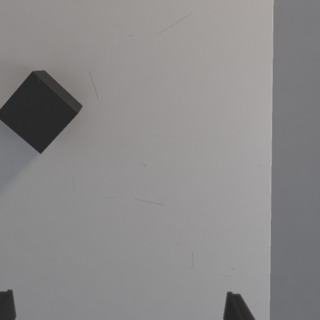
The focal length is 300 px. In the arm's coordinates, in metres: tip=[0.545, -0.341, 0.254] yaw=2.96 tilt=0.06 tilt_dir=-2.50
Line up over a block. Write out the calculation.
Block: pixel (39, 110)
Where the gripper would land: (112, 141)
Offset right in the image: about -0.064 m
Offset up in the image: about 0.041 m
Image right, in the arm's axes = (cos(yaw), sin(yaw)) = (cos(2.96), sin(2.96)) = (-0.984, 0.181)
Image up, in the arm's axes = (-sin(yaw), cos(yaw)) = (-0.181, -0.984)
Move = offset right * image right + offset up * image up = -0.064 * (-0.984, 0.181) + 0.041 * (-0.181, -0.984) = (0.056, -0.052) m
Goal = tip + move = (0.545, -0.341) + (0.056, -0.052) = (0.601, -0.393) m
Distance to move = sqrt(0.056^2 + (-0.052)^2) = 0.076 m
Already lined up (within 0.02 m)? 0.076 >= 0.02, so no
